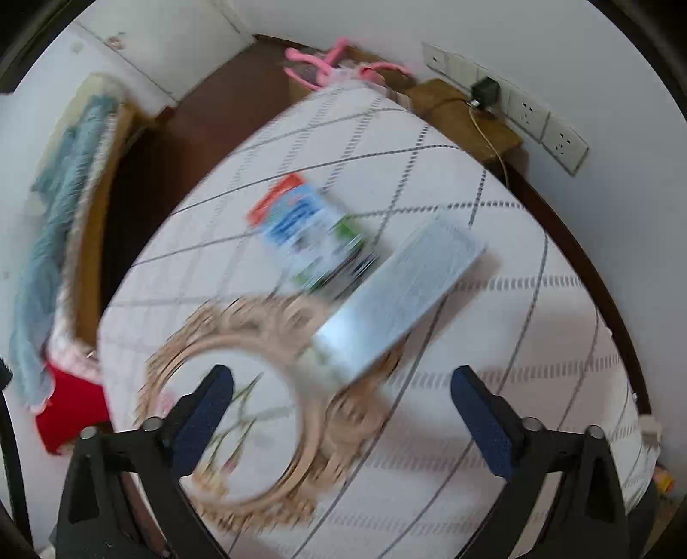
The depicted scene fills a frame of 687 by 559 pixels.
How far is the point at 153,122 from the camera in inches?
57.68

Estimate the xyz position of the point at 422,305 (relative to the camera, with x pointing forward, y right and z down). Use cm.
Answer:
(12.7, 4.0, 0.7)

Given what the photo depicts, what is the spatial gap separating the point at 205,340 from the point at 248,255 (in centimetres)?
8.4

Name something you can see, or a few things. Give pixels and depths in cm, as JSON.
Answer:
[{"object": "desk", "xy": [551, 337], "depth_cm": 12.4}, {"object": "blurred colourful carton", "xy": [309, 241], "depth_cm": 15.5}, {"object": "pale flat box", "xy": [399, 297], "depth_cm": 13.1}]

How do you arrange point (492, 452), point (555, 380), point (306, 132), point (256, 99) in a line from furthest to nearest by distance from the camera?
point (256, 99), point (306, 132), point (555, 380), point (492, 452)

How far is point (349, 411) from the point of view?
0.519ft

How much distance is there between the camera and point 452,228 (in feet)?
0.423

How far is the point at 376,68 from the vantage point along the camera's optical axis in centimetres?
50.7

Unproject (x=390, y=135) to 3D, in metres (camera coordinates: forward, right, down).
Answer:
(0.191, 0.041, -0.130)

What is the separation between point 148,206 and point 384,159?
149.0cm

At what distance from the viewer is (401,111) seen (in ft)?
0.639

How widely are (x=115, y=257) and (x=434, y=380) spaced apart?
176.6cm

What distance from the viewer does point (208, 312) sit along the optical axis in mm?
215

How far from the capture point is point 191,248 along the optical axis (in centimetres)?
24.3

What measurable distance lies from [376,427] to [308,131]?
25.7 centimetres

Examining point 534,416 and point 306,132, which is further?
point 306,132

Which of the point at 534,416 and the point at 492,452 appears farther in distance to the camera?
the point at 534,416

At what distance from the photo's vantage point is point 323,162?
20.7 cm
